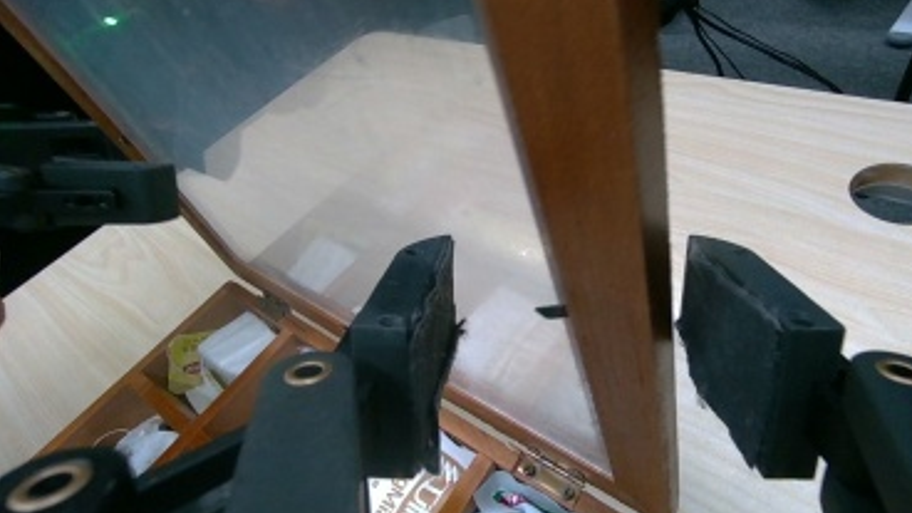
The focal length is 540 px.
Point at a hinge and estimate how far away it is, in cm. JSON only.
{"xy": [556, 482], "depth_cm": 18.8}
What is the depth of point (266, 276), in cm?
27.7
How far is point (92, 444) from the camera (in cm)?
25.9
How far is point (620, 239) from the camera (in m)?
0.070
